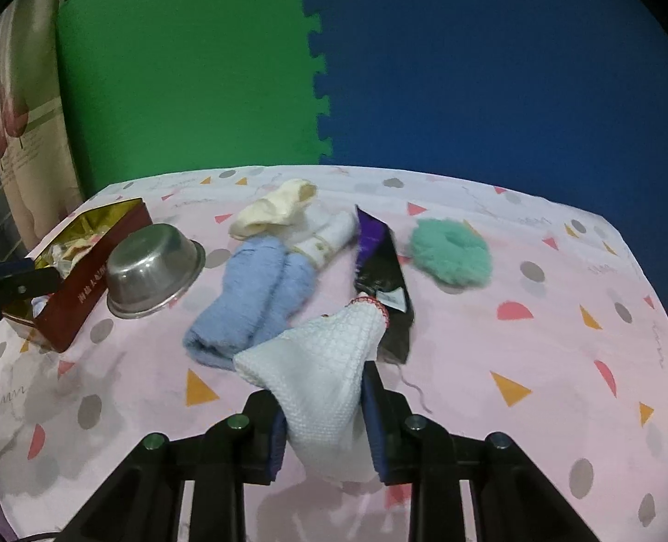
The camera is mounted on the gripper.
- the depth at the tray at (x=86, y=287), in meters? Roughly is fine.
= 0.22
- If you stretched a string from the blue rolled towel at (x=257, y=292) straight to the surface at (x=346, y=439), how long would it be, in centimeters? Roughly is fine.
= 13
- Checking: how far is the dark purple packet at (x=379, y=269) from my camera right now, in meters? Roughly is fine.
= 0.21
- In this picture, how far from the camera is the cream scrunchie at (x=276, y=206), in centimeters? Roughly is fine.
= 23
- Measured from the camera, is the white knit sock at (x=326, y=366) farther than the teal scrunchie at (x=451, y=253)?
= no
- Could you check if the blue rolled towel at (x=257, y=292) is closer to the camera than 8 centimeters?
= no
